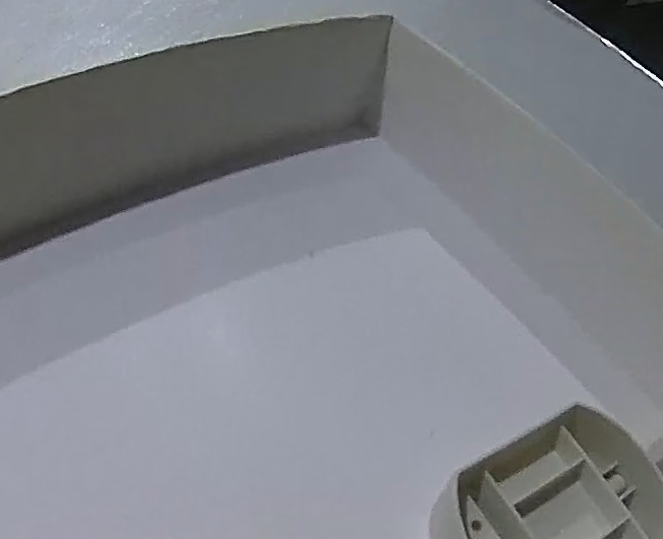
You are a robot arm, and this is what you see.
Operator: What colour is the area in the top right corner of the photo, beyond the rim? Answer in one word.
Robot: Black
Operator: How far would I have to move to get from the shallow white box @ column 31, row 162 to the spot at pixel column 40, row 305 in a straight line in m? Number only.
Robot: 0.043
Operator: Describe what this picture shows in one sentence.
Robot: A close view of the inside corner of a shallow, pale box or tray with raised walls, with part of a ribbed plastic piece at the lower right.
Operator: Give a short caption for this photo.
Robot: Inside corner of a pale tray
